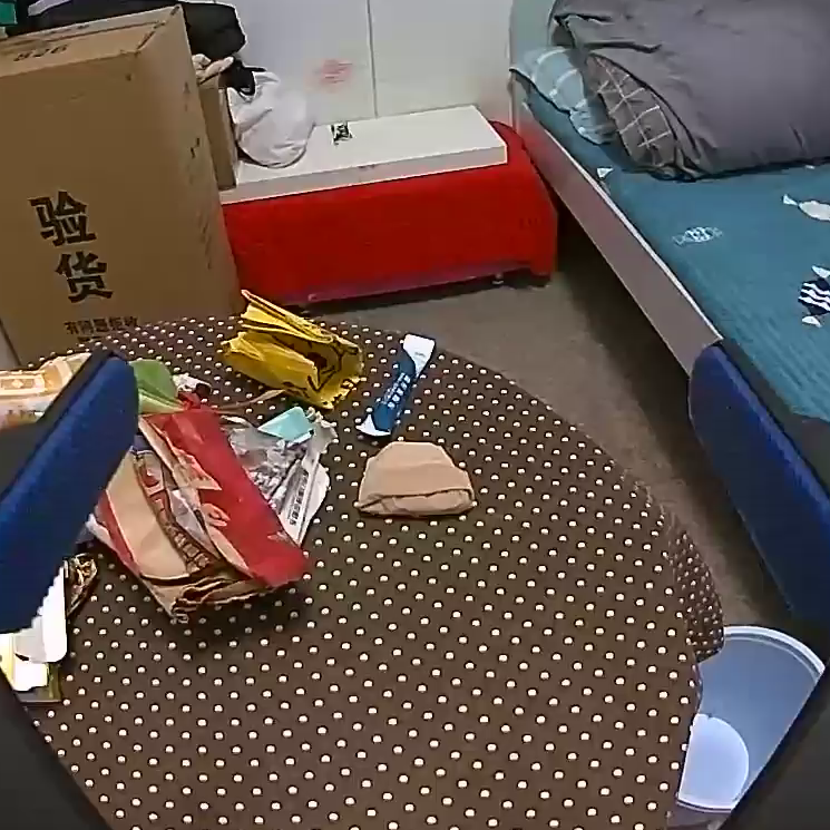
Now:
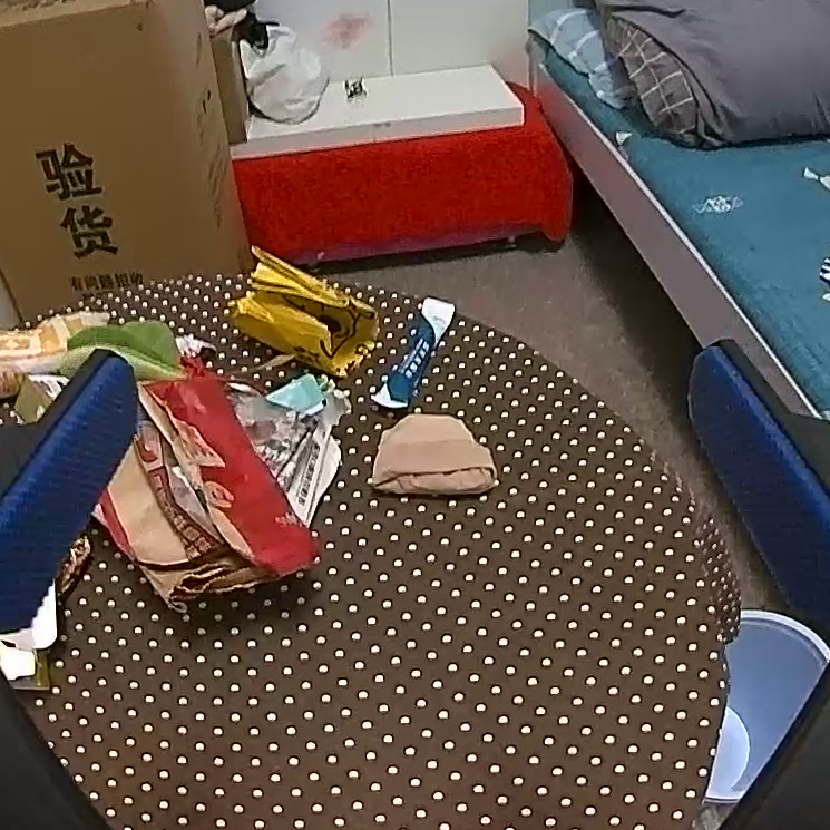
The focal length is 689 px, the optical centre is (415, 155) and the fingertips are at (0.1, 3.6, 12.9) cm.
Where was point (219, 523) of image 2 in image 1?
[216, 540]
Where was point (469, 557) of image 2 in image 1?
[450, 572]
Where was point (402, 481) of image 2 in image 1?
[386, 503]
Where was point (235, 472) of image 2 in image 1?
[230, 495]
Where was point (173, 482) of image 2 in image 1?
[173, 504]
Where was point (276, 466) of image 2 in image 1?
[268, 490]
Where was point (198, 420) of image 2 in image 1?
[195, 448]
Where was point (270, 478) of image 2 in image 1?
[262, 500]
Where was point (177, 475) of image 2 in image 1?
[177, 497]
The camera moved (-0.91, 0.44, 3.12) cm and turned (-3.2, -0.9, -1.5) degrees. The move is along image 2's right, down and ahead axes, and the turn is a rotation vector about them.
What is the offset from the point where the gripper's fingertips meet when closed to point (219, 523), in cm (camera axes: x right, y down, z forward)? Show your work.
Match in image 1: (216, 540)
Lens distortion: too large to triangulate
Depth ≈ 25.0 cm
Right of the camera ≈ -8.2 cm
Down from the camera ≈ 15.4 cm
Offset = (right, down, depth) - fingertips = (-8.2, 15.4, 25.0) - (0.1, 3.6, 12.9) = (-8.3, 11.8, 12.1) cm
If I closed now, would that point be between the fingertips? no
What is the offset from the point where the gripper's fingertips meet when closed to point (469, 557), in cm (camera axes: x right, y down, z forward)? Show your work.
Match in image 1: (450, 572)
Lens distortion: too large to triangulate
Depth ≈ 31.0 cm
Right of the camera ≈ 2.8 cm
Down from the camera ≈ 20.7 cm
Offset = (right, down, depth) - fingertips = (2.8, 20.7, 31.0) - (0.1, 3.6, 12.9) = (2.7, 17.1, 18.1) cm
If I closed now, would that point be between the fingertips? no
